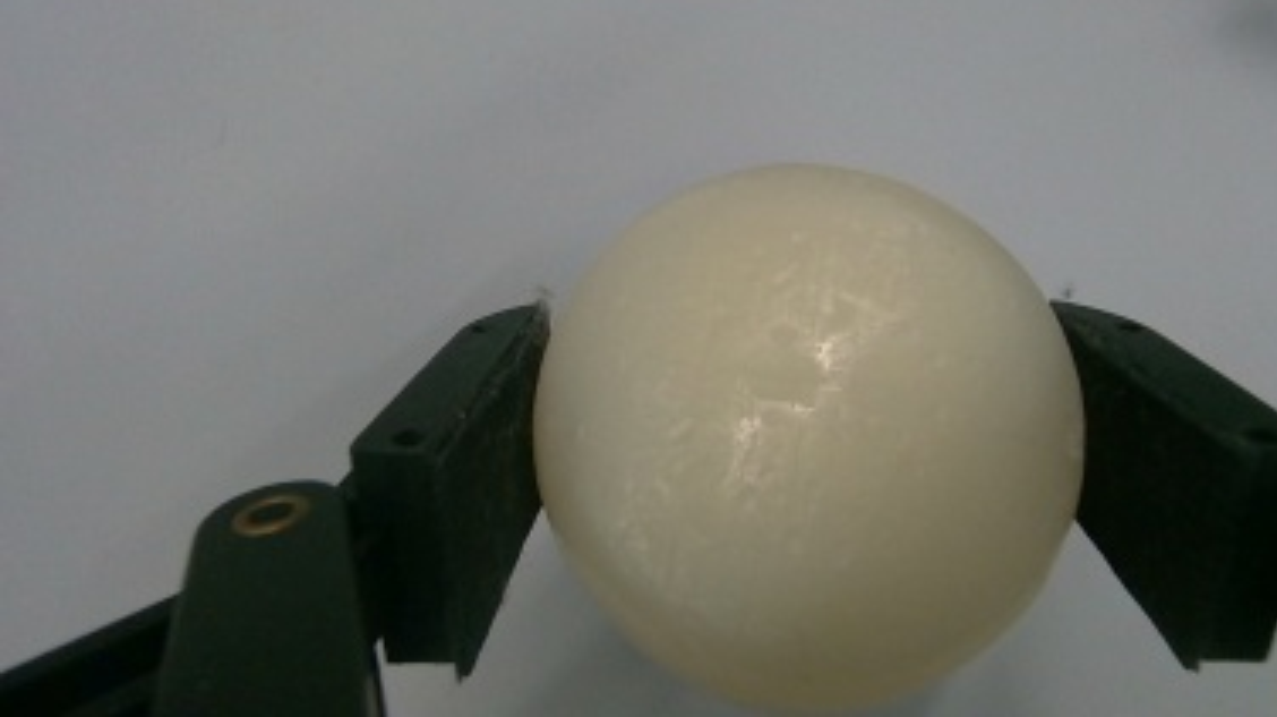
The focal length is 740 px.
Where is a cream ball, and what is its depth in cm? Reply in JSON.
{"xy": [813, 419], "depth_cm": 7.2}
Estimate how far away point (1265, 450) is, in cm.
6.4
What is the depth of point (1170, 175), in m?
0.176
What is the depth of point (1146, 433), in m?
0.077
